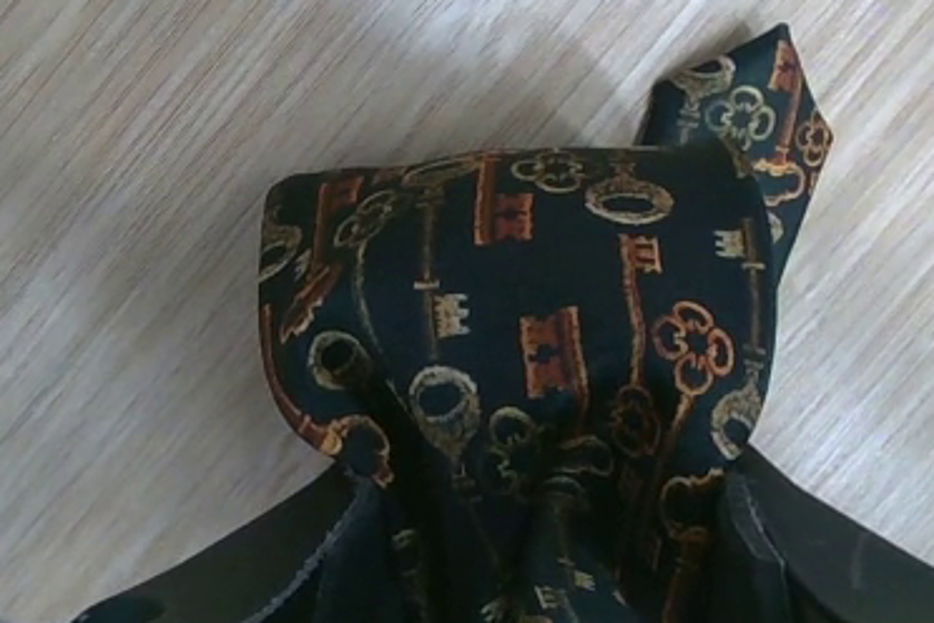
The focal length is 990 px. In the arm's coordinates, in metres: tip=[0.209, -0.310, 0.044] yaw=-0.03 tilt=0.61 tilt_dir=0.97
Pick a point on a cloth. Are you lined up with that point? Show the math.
Cloth: at (520, 337)
Spot straight below the gripper: (555, 420)
Gap right in the image ≈ -0.015 m
Gap up in the image ≈ 0.028 m
Image right, in the arm's axes = (cos(yaw), sin(yaw)) = (cos(-0.03), sin(-0.03)) = (1.000, -0.030)
Image up, in the arm's axes = (-sin(yaw), cos(yaw)) = (0.030, 1.000)
Move = gap right · image right + gap up · image up = -0.015 · (1.000, -0.030) + 0.028 · (0.030, 1.000) = (-0.014, 0.028) m
Goal = tip + move = (0.209, -0.310) + (-0.014, 0.028) = (0.195, -0.282) m
Distance to move = √((-0.014)² + 0.028²) = 0.031 m
Lined up (within 0.02 m)? 0.031 ≥ 0.02, so no
